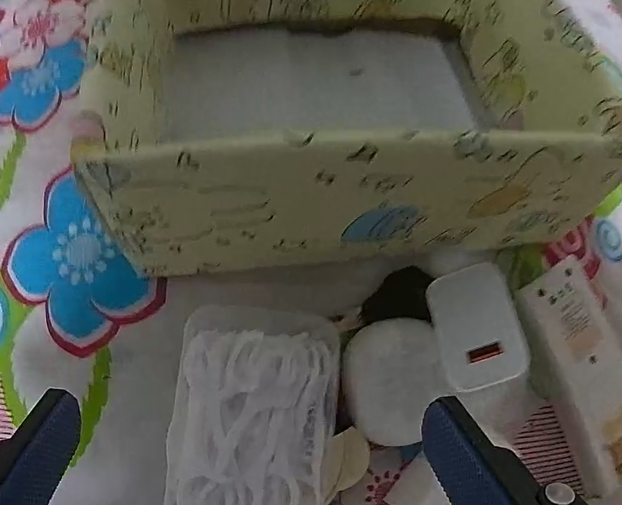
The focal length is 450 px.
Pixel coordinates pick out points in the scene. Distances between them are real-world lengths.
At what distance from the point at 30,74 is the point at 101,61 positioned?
16.6 cm

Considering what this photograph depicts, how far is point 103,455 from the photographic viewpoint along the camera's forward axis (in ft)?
0.536

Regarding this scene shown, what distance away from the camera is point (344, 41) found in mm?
248

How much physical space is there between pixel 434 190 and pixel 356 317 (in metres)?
0.081

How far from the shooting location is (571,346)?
0.188 metres

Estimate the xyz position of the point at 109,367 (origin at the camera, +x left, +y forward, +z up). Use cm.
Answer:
(8.7, 17.7, -5.0)

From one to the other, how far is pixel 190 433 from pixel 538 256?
195 mm

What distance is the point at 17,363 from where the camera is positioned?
170mm

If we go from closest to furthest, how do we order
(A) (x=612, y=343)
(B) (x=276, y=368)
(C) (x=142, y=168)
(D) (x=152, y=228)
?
1. (C) (x=142, y=168)
2. (D) (x=152, y=228)
3. (B) (x=276, y=368)
4. (A) (x=612, y=343)

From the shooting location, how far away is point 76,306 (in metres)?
0.184

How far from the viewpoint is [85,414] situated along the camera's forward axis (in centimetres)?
16.8

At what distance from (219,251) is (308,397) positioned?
0.210 feet

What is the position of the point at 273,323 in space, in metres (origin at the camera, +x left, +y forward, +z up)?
(0.016, 0.193, -0.031)

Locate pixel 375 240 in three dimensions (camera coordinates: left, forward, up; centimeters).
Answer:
(-2.5, 17.4, 0.5)

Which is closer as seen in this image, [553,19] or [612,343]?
[553,19]

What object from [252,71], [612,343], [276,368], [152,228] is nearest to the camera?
[152,228]

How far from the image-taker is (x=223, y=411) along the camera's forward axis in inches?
5.92

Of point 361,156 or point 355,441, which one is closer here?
point 361,156

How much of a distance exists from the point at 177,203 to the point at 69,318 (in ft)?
0.332

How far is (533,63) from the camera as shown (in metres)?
0.183

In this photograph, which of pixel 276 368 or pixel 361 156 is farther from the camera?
pixel 276 368

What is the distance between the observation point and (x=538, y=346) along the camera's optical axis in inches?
7.59

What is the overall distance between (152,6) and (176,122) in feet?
0.205
